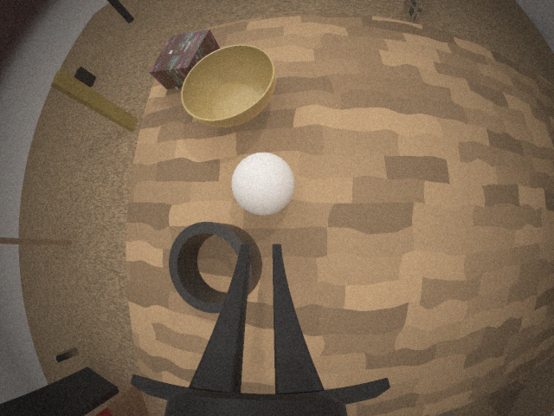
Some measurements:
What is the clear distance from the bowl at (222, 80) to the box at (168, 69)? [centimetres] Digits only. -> 0.9
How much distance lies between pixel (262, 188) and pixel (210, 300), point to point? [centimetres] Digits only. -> 13.6
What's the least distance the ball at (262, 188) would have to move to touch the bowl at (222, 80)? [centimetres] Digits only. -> 4.7
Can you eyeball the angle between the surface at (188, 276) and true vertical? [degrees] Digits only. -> 0
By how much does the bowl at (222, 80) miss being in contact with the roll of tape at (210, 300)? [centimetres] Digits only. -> 11.2
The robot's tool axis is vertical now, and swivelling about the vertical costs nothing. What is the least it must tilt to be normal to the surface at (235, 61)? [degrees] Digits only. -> 67
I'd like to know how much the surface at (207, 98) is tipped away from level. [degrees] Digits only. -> 51
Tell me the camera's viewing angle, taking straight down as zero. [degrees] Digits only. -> 11
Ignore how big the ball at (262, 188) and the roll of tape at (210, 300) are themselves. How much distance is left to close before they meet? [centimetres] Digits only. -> 2.5
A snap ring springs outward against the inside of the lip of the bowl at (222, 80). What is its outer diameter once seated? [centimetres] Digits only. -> 12.0
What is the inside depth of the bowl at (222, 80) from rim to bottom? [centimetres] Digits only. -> 5.0
